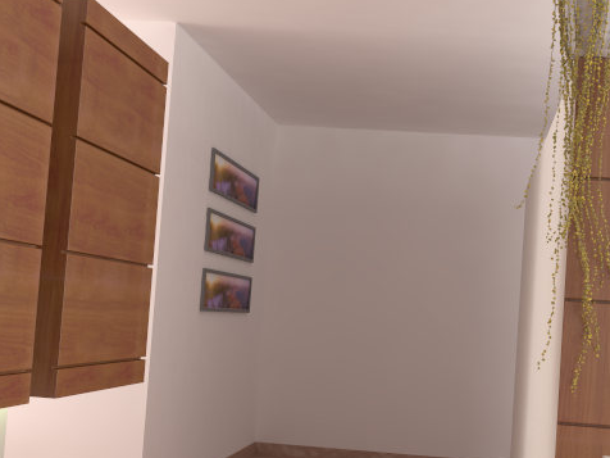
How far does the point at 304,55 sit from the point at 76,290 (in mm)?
3103

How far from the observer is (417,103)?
7.39 metres

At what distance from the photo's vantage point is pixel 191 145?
20.3ft

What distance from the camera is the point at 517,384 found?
6.87m

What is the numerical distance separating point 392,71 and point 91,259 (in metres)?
3.28

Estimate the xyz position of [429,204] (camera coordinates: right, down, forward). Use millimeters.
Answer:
(936, -182, 8478)

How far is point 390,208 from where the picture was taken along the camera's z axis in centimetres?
851

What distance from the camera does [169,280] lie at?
589 centimetres

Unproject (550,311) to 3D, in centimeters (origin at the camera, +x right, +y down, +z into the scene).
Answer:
(94, 31, 431)

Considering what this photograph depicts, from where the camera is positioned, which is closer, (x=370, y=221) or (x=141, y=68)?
(x=141, y=68)

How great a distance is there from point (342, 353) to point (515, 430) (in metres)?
2.09

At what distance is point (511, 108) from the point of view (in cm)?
732

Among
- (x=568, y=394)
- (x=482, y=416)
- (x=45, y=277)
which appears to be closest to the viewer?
(x=45, y=277)

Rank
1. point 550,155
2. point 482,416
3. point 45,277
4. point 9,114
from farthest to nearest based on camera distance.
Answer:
point 482,416 > point 550,155 > point 45,277 > point 9,114

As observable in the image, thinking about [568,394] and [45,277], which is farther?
[568,394]

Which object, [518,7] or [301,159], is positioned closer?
[518,7]

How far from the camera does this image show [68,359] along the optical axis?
3.43 meters

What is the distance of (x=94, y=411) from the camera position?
222 inches

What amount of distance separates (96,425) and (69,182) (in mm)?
2522

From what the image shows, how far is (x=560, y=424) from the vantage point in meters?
3.66

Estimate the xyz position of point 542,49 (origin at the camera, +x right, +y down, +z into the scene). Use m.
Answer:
(1.20, -0.90, 5.71)

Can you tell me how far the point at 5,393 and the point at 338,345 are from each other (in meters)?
5.62

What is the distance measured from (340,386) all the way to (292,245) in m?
1.12
